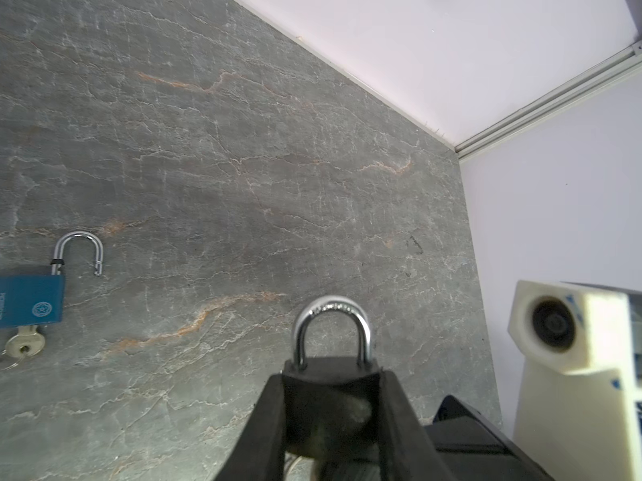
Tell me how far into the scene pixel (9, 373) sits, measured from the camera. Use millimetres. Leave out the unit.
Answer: 201
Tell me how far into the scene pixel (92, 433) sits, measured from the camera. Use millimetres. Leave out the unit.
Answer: 217
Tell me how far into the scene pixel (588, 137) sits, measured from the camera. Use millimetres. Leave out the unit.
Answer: 550
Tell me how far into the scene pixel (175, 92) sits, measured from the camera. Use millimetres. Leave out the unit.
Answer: 322
